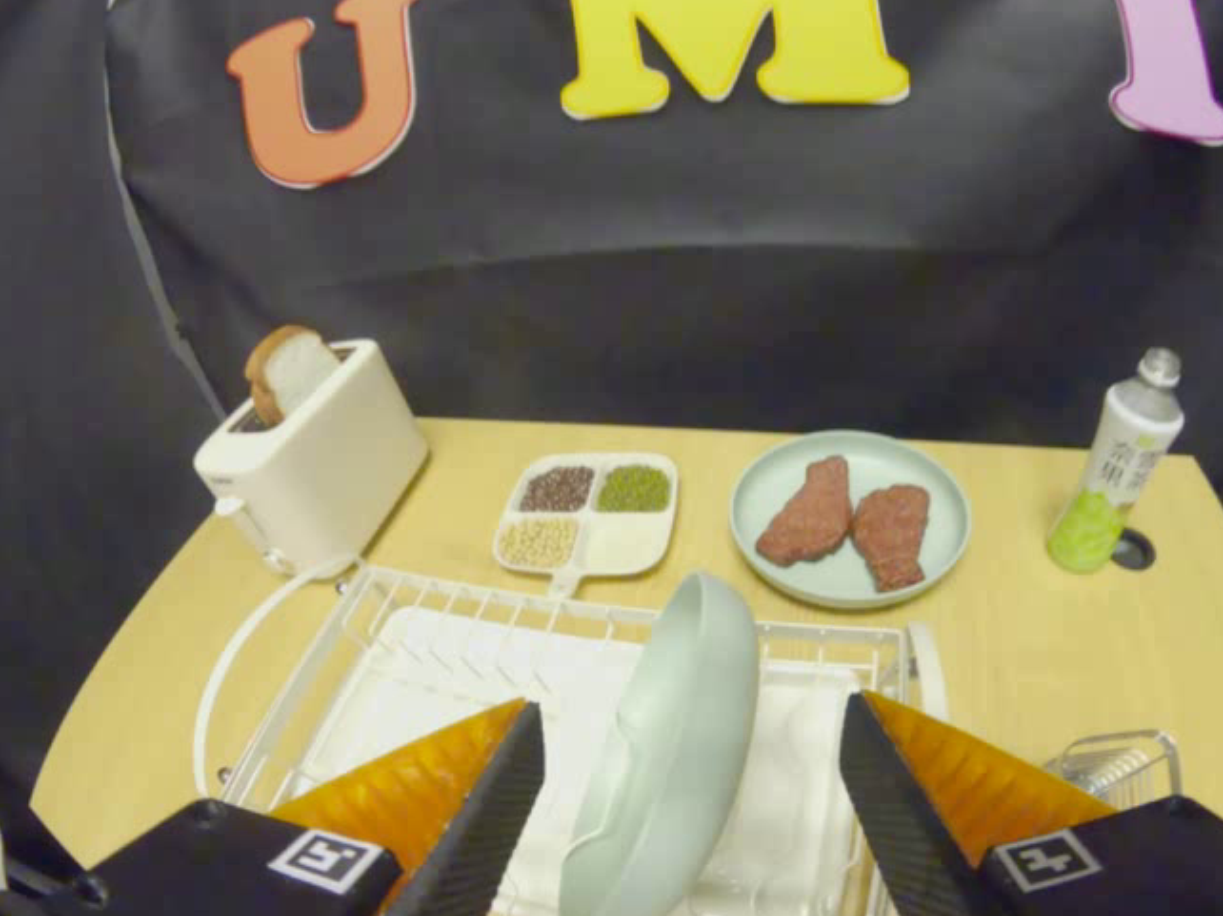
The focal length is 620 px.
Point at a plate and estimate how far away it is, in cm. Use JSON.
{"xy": [829, 583], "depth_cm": 47.2}
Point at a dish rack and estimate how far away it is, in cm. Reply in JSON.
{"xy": [431, 646], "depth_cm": 43.5}
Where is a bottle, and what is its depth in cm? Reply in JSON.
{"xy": [1143, 412], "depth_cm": 35.0}
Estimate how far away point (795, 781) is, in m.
0.33
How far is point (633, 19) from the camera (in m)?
0.43
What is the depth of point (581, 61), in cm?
46.8
